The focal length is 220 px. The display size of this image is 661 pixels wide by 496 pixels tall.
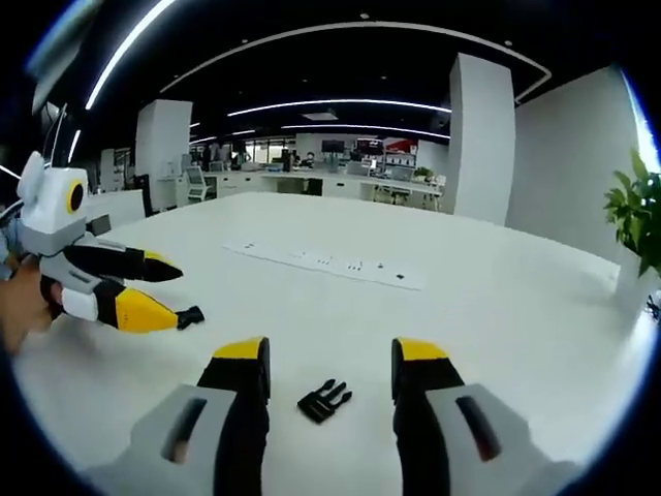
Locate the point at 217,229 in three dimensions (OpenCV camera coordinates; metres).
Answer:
(-0.233, -0.035, 0.407)

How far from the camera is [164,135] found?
3.02m

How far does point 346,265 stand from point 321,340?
0.466ft

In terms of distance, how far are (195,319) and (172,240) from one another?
0.27 meters

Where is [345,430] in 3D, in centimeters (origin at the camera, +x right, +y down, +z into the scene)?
(0.9, 10.4, 9.0)

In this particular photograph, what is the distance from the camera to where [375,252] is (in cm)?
33.7

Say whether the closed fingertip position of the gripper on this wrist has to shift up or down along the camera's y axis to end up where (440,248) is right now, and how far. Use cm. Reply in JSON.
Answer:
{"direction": "up", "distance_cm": 5.2}

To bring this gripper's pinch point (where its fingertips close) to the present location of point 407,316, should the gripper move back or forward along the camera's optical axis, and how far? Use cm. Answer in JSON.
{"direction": "forward", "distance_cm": 6.5}

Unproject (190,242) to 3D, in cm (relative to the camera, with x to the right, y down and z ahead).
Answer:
(-25.2, -0.8, 33.4)

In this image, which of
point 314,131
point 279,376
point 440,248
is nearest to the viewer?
point 279,376

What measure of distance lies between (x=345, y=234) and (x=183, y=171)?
3.92m

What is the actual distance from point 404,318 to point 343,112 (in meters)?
5.41

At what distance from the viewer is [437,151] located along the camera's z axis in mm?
4383

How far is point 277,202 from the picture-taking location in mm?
722

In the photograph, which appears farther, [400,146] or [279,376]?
[400,146]

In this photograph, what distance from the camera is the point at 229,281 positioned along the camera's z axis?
0.759 feet

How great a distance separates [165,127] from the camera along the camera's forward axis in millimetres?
2967

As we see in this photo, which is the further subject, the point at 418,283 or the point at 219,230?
the point at 219,230

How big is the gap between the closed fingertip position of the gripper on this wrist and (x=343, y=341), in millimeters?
40

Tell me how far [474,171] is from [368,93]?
294.3 centimetres

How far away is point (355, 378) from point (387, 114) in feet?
17.69

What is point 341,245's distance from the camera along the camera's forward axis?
358mm

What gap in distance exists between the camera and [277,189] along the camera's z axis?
2807mm

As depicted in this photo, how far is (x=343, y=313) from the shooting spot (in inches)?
7.73

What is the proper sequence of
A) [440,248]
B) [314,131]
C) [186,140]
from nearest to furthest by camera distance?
[440,248] → [186,140] → [314,131]

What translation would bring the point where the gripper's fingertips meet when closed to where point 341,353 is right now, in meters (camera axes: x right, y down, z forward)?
(-0.003, 0.025, 0.021)

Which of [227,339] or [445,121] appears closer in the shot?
[227,339]
